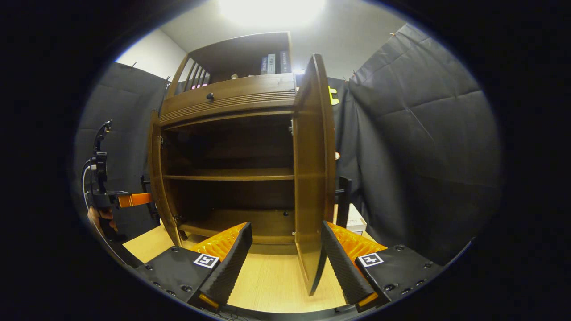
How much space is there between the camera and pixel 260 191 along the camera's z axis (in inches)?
30.76

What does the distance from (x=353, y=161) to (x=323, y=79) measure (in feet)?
3.60

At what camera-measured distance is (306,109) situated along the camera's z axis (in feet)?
0.71

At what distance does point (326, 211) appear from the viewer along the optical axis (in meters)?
0.15

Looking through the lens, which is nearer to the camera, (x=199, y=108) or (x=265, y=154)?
(x=199, y=108)

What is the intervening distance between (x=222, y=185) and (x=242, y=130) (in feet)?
1.26

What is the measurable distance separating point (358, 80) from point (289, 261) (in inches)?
58.42

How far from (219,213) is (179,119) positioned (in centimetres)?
57.5

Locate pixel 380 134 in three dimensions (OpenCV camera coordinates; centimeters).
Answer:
(62.0, -22.0, 78.3)

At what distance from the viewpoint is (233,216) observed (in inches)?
26.11

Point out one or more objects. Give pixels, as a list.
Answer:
- wooden floor (267, 285)

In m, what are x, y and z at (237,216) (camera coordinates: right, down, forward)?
(-0.256, 0.312, 0.673)

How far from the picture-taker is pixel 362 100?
953 millimetres

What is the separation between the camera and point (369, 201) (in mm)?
912

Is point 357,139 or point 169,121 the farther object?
point 357,139

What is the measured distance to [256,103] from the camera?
39.6 cm

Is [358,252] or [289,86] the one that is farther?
[289,86]

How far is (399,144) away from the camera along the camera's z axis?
61.2 cm
